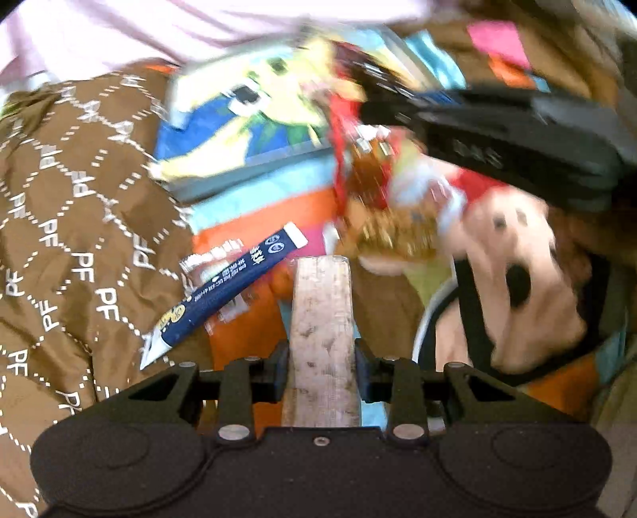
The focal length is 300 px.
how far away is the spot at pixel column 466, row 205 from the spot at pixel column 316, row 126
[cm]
19.5
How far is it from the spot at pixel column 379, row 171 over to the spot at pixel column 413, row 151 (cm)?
6.4
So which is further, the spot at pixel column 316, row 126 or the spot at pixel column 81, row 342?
spot at pixel column 316, row 126
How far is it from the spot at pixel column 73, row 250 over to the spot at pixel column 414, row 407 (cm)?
34.0
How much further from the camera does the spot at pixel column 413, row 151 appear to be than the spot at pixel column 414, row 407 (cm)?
24.2
